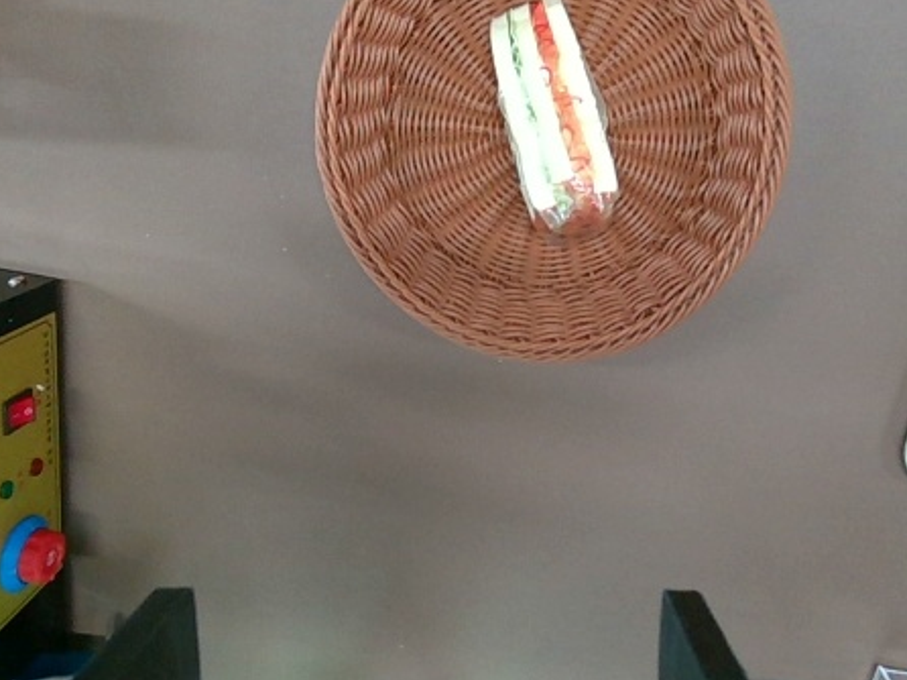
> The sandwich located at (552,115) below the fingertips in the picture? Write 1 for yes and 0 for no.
0.
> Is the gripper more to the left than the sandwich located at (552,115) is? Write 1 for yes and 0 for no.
1
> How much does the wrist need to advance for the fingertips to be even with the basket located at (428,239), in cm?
40.6cm from the fingertips.
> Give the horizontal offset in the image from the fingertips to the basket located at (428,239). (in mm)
31mm to the left to line up with the basket located at (428,239).
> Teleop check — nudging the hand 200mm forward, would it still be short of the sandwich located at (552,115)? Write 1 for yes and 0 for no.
1
